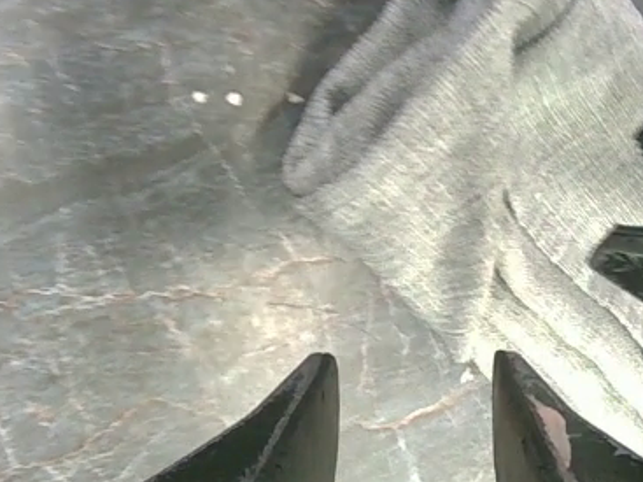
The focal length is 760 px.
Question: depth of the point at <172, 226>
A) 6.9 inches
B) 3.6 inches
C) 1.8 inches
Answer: A) 6.9 inches

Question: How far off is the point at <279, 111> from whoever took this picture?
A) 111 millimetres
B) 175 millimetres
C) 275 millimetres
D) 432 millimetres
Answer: B) 175 millimetres

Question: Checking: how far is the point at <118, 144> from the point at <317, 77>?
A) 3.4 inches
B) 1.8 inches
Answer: B) 1.8 inches

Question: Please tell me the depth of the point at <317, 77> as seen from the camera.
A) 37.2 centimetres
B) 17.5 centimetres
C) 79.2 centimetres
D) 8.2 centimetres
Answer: B) 17.5 centimetres

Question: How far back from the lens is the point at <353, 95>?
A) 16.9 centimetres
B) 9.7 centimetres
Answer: A) 16.9 centimetres

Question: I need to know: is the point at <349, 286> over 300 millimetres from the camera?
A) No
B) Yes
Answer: A) No

